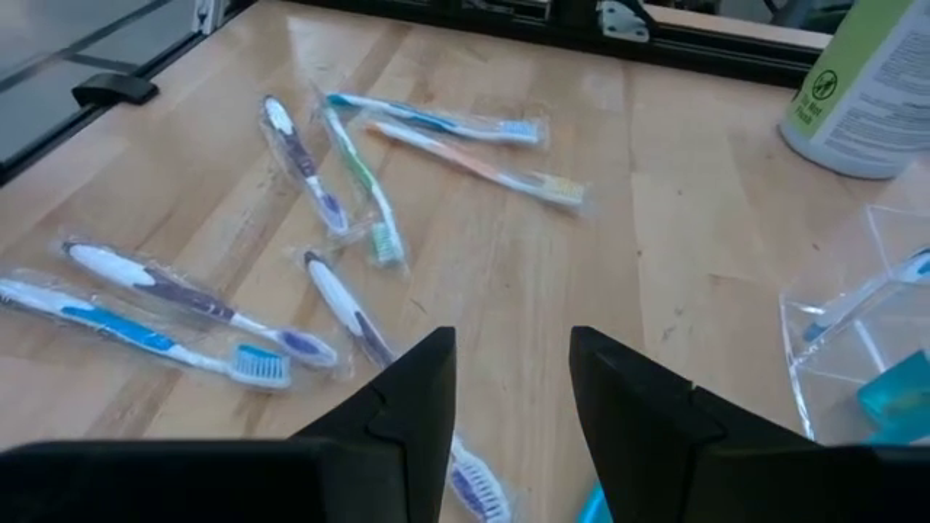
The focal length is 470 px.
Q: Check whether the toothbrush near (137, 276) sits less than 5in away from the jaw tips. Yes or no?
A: no
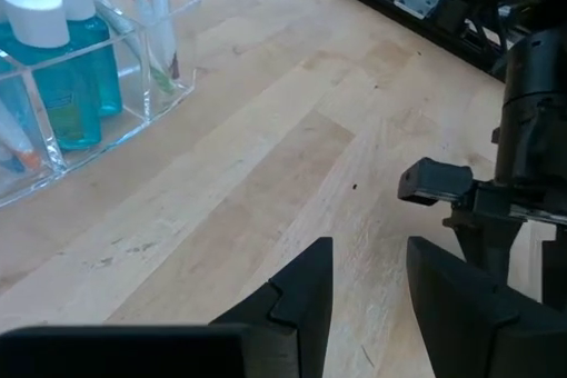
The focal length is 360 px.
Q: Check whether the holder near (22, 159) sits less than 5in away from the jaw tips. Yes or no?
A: no
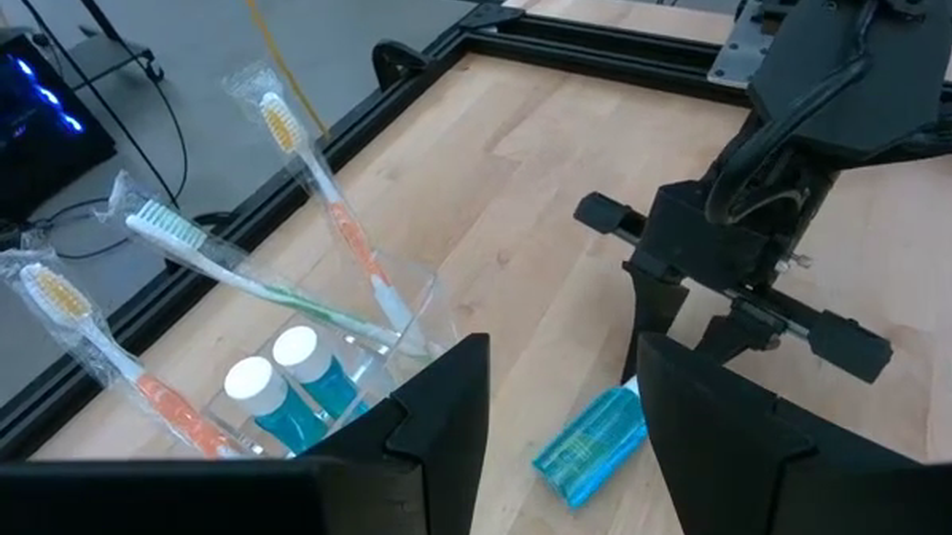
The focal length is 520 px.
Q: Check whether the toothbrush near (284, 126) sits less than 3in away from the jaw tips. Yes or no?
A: no
